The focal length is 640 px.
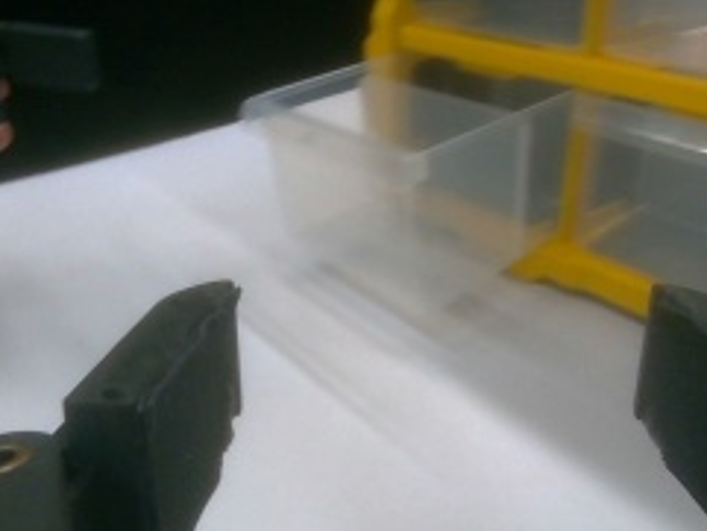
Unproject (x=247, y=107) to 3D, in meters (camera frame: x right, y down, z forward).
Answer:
(-0.052, -0.078, 0.318)

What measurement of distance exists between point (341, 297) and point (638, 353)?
0.496 ft

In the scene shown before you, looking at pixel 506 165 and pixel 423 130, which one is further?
pixel 423 130

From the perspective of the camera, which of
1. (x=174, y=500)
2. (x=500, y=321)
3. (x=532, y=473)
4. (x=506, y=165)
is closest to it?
(x=174, y=500)

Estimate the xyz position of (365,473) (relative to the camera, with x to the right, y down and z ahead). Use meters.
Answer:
(0.005, 0.079, 0.241)

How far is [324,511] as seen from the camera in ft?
0.747

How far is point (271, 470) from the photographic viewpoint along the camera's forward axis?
0.246m

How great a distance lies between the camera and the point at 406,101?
1.102 ft

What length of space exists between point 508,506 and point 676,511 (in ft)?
0.189

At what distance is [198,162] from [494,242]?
0.302 m

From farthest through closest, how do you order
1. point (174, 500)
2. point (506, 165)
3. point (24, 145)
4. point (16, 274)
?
point (24, 145) > point (16, 274) > point (506, 165) > point (174, 500)

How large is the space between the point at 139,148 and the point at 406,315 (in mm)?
335

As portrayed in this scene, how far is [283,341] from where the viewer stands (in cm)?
31.6

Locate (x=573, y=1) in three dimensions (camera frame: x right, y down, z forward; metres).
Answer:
(0.100, -0.120, 0.287)

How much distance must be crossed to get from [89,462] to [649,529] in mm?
204

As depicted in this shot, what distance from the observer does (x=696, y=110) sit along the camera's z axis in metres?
0.244

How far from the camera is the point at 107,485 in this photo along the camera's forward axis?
2.66 inches

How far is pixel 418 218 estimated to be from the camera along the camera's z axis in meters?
0.259

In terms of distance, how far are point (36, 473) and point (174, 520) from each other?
17 millimetres

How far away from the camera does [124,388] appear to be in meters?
0.068

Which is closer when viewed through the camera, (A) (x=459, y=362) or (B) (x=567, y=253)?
(A) (x=459, y=362)

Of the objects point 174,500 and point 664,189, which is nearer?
point 174,500

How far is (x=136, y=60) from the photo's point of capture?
20.88 inches
